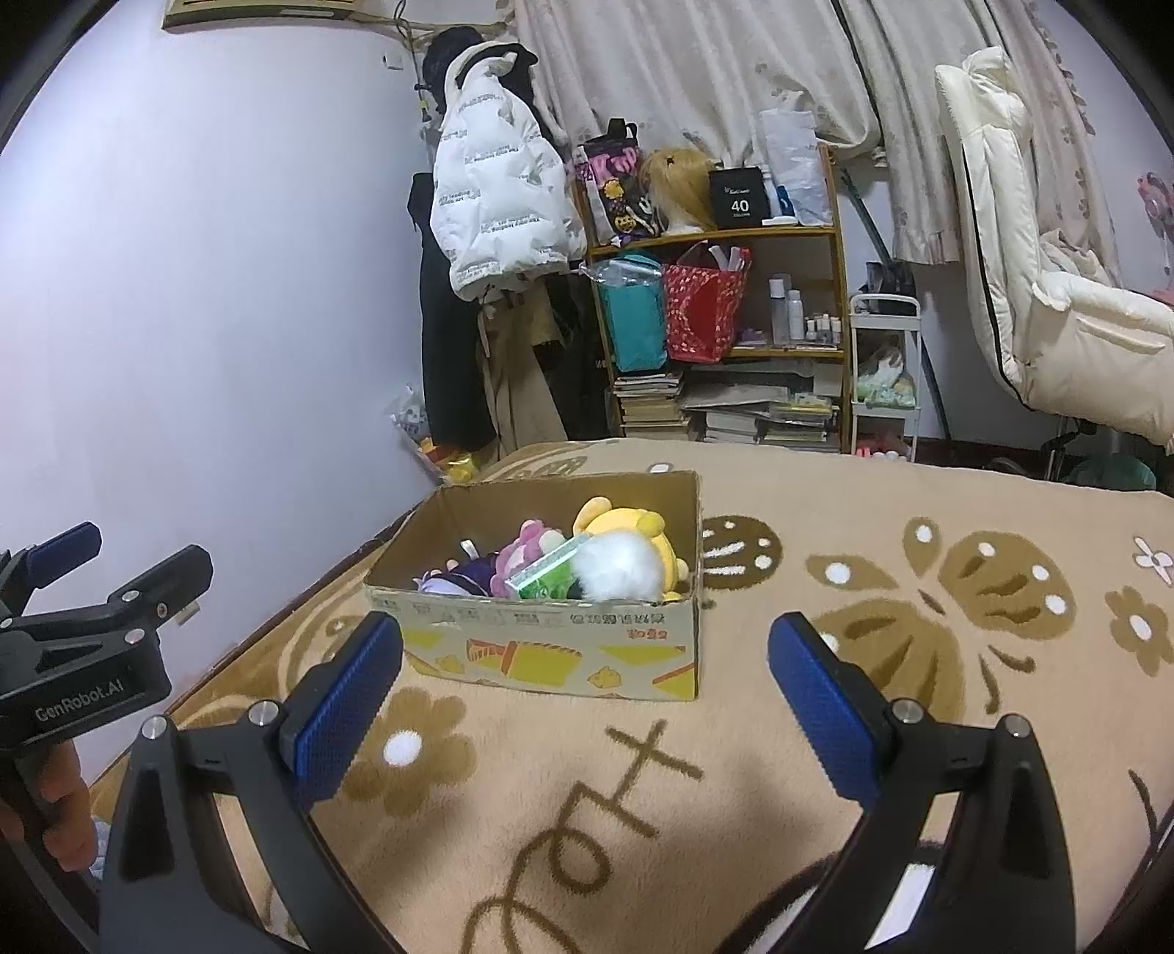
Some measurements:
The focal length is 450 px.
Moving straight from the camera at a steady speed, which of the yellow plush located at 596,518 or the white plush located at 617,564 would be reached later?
the yellow plush
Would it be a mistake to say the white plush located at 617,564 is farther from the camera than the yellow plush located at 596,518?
yes
